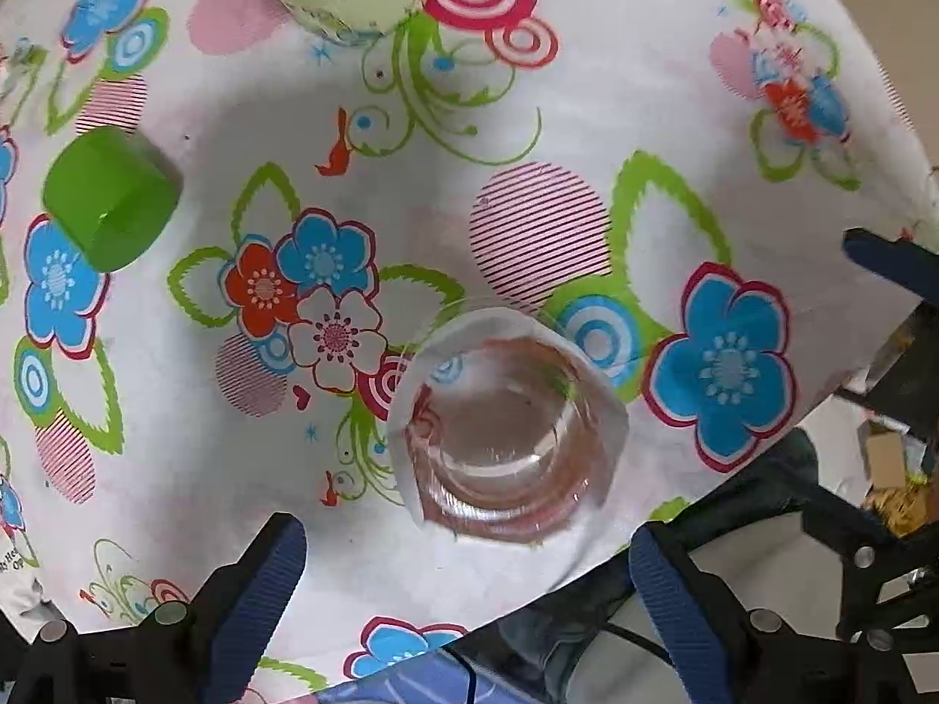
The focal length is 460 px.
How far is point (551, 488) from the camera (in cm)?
12.2
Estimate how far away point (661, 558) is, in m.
0.095
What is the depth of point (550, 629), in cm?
39.6
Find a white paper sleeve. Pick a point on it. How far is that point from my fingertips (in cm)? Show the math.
Where the fingertips would meet: pixel (463, 516), depth: about 13.1 cm
White paper sleeve: pixel (509, 432), depth: about 11.6 cm
Forward = object depth - fingertip depth = 11.6 - 13.1 = -1.5 cm
Right of the fingertips: about 1.2 cm
Down from the fingertips: about -2.6 cm
Distance = sqrt(forward^2 + right^2 + down^2) = sqrt((-1.5)^2 + 1.2^2 + (-2.6)^2) = 3.2 cm
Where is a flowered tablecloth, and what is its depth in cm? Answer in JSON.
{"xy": [535, 122], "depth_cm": 16.1}
